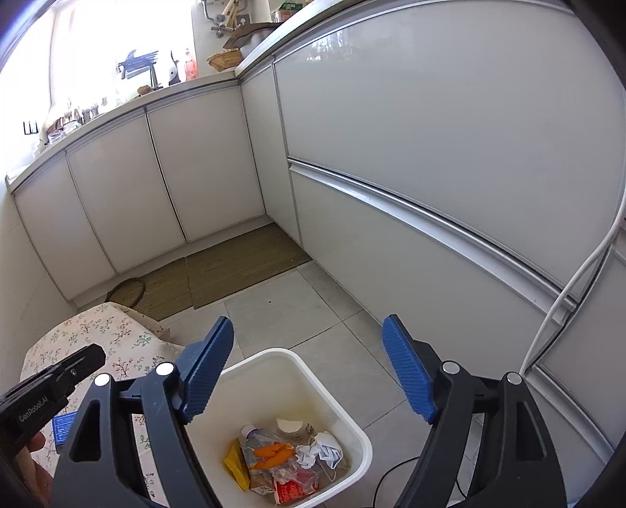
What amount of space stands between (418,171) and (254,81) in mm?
686

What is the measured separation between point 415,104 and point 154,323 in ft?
2.66

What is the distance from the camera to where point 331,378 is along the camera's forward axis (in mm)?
540

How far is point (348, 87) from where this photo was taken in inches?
12.90

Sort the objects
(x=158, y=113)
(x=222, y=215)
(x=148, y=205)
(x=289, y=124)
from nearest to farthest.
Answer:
1. (x=289, y=124)
2. (x=158, y=113)
3. (x=148, y=205)
4. (x=222, y=215)

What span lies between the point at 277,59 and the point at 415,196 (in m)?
0.51

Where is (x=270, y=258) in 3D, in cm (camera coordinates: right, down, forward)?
(-15.2, -0.2, 97.9)

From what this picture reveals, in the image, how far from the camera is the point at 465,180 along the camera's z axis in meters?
0.23

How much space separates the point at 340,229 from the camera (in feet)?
1.83

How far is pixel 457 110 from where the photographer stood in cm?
19.3

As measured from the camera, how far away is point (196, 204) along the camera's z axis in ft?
3.13

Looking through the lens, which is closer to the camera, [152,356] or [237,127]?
[152,356]

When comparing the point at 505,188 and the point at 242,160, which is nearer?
the point at 505,188

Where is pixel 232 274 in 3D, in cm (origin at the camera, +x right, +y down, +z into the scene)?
(-29.9, 6.3, 92.1)

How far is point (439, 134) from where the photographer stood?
0.23 meters

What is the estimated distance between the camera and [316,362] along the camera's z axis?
0.58 metres

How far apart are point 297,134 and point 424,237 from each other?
1.354ft

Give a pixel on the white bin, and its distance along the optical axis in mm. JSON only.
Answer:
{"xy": [274, 357], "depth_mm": 326}
